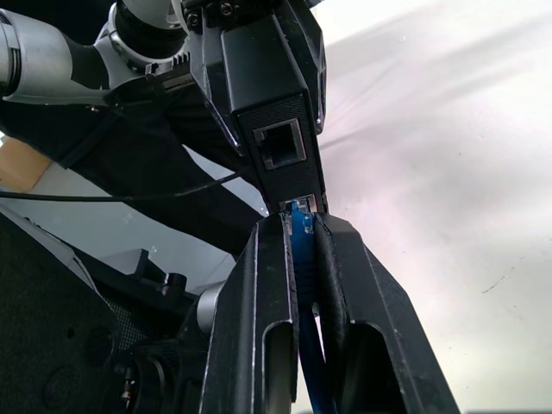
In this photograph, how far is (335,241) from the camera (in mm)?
75

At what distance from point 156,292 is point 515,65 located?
1.877 ft

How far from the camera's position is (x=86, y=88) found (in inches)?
10.74

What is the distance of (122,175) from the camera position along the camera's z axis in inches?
26.43

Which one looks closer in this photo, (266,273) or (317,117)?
(266,273)

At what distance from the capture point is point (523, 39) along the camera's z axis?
0.260 metres

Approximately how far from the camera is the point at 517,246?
0.605 feet

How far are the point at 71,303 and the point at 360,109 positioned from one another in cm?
29.2

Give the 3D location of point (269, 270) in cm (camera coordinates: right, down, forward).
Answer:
(0.0, 1.2, 6.6)

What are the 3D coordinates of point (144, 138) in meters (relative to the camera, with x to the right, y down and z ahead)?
(-0.255, -0.136, 0.680)

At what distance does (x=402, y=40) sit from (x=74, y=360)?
0.410 m

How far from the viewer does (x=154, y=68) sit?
29.0 centimetres

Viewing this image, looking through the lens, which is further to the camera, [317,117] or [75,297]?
[75,297]

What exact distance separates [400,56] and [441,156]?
0.472ft

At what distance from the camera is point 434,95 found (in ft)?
0.920

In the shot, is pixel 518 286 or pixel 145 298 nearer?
pixel 518 286

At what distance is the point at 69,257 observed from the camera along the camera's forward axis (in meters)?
0.264
